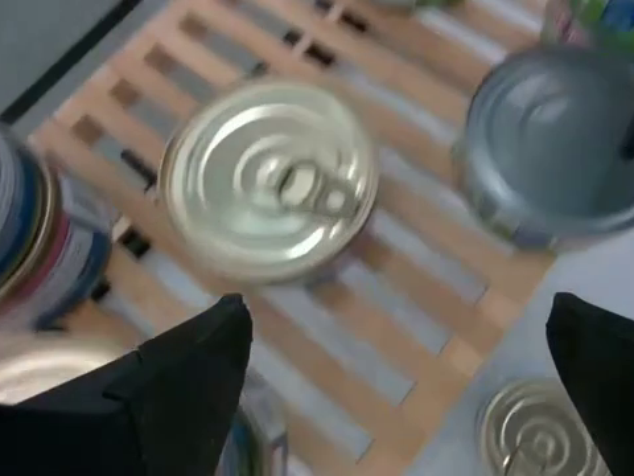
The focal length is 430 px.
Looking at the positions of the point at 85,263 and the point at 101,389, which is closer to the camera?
the point at 101,389

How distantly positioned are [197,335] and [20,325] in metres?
0.153

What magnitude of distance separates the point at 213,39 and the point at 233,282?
150mm

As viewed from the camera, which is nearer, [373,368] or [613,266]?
[373,368]

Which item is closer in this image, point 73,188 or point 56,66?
point 73,188

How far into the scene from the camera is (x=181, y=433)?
0.074m

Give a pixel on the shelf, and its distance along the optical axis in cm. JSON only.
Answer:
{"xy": [395, 284], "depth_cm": 19.0}

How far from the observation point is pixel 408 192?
20.2 cm

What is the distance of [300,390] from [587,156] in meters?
0.150

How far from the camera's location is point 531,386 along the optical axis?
27.9 cm

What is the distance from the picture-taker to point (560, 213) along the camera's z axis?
0.479 ft

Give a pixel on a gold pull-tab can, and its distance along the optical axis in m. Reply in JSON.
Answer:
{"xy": [268, 180], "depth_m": 0.172}

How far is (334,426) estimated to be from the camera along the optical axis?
18.1 centimetres

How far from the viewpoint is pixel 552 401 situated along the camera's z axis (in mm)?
271

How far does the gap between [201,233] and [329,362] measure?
7.5 cm

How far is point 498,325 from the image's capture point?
0.175m

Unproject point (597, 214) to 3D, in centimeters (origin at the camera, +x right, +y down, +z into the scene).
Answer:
(9.9, -0.8, 14.2)

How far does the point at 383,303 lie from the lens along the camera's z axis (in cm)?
18.9

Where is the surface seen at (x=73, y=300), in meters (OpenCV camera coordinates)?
(-0.106, 0.027, 0.196)

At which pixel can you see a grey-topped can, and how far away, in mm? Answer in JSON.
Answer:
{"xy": [568, 144], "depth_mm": 154}
